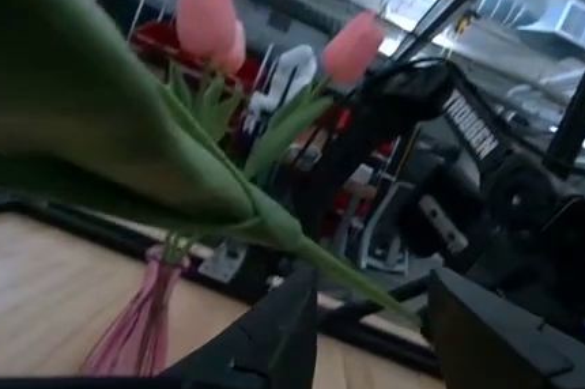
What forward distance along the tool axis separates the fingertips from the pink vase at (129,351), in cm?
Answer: roughly 17.8 centimetres
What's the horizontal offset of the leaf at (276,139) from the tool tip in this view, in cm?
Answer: 5.4 centimetres to the left
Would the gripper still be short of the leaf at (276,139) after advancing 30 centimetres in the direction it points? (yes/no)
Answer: no
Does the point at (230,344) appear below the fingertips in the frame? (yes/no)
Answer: yes
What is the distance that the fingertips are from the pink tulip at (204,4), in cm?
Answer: roughly 21.7 centimetres
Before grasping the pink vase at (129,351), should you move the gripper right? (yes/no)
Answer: no
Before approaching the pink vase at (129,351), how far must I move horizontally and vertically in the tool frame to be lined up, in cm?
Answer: 16.6 centimetres to the left and 15.5 centimetres down
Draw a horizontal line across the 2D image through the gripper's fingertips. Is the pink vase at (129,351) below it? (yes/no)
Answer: yes
